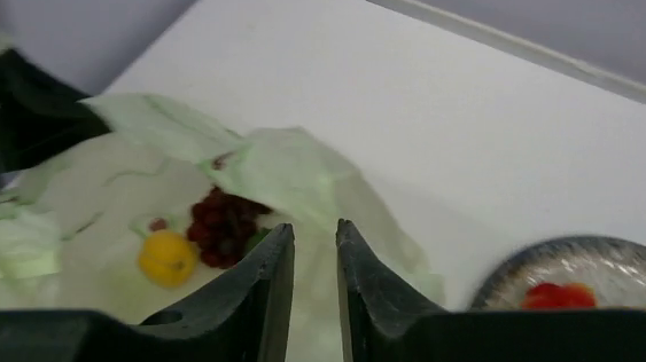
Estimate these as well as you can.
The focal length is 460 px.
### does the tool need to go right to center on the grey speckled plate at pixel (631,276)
yes

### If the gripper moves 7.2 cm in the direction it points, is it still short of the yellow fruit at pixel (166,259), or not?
yes

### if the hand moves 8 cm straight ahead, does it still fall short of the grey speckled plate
yes

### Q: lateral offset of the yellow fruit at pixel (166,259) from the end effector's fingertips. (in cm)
16.2 cm to the left to line up with the yellow fruit at pixel (166,259).

